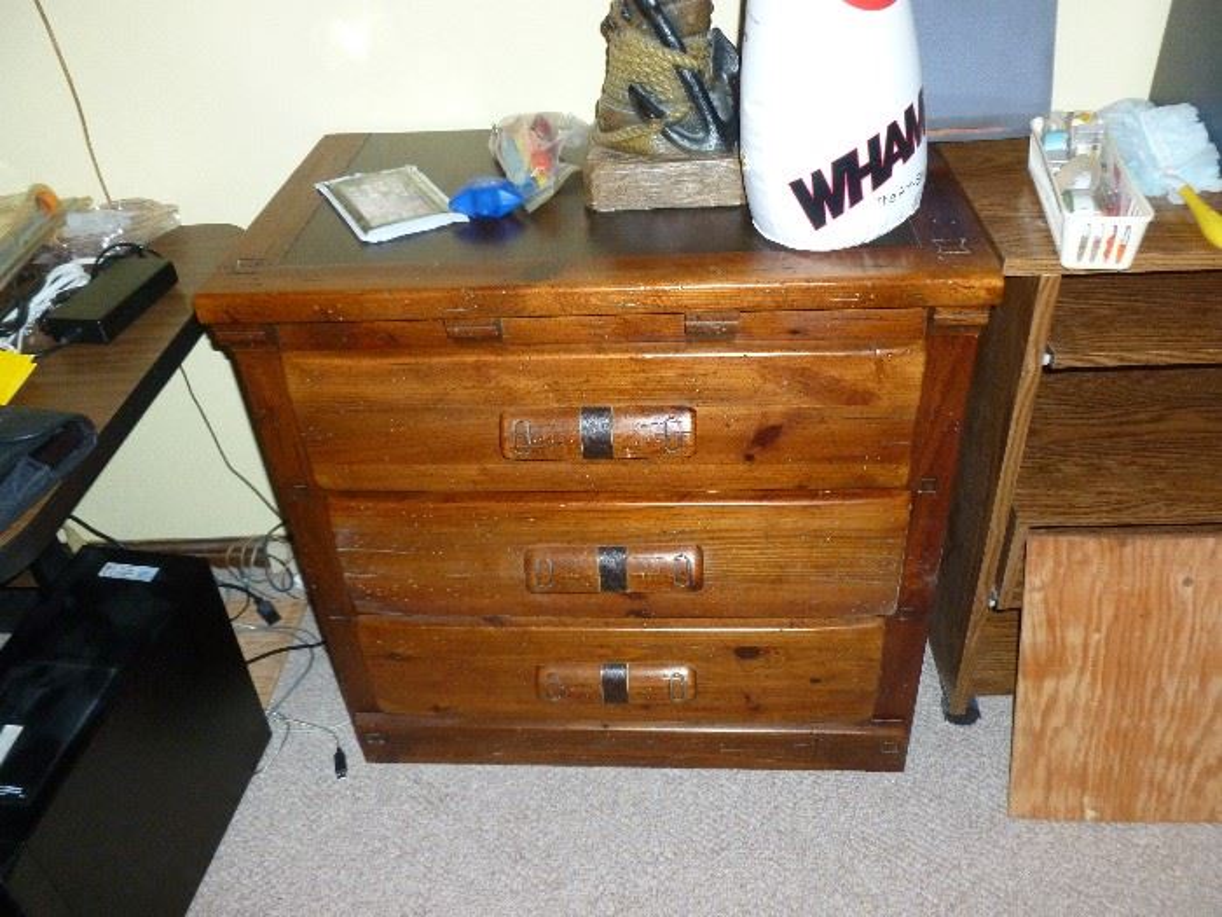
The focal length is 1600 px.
[INFO] camera-to-black electronic device seen at (112, 299) distance: 177 cm
[INFO] width of the wooden cabinet seen at (608, 468): 75 cm
[INFO] estimated width of the black electronic device seen at (112, 299): 7 cm
[INFO] the drawer front panel seen at (610, 420) maximum length: 63 cm
